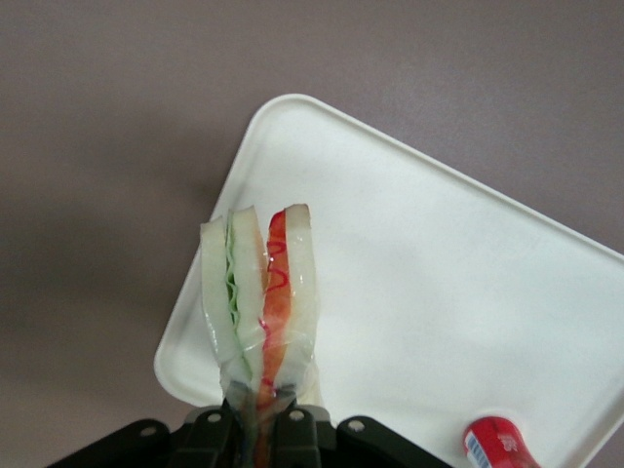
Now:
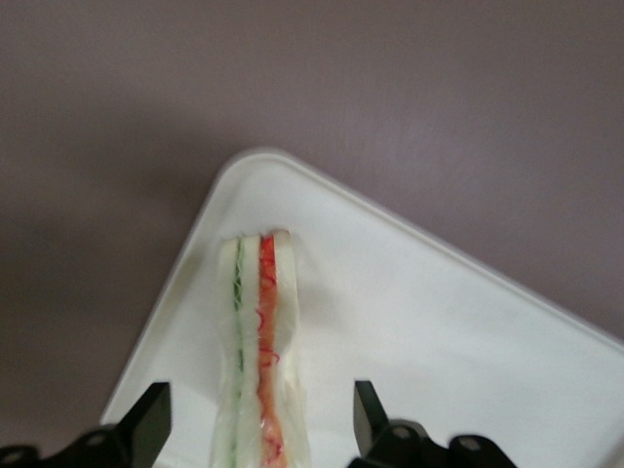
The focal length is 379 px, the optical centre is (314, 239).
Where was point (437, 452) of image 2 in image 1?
on the gripper
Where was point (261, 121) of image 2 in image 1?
[286, 66]
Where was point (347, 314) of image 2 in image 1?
[375, 247]
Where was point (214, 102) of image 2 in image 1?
[242, 51]
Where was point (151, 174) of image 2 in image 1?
[188, 123]
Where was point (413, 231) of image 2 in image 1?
[435, 163]
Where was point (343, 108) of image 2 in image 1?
[363, 48]
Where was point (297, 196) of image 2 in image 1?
[323, 135]
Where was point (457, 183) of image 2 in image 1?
[476, 114]
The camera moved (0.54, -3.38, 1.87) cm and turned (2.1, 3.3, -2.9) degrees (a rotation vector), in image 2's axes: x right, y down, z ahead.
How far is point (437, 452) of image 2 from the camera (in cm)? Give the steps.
Match in image 1: it moves with the camera, so can't triangulate
Estimated depth: about 10.7 cm
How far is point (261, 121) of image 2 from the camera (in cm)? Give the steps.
Match in image 1: (286, 66)
Lens distortion: small
With the camera's turn undone = (286, 66) rotated by (-2.1, -3.3, 2.9) degrees = (273, 80)
Parallax in y = 80 - 121 = -41 px
Pixels from centre = 80 - 239 = -159 px
Depth = (focal length * move down - pixels from centre * move ahead) / parallax = (379 * (-3.38) - (-159) * 1.87) / (-41) = (-1281.02 - (-297.33)) / (-41) = -983.69 / (-41) = 24.0 cm
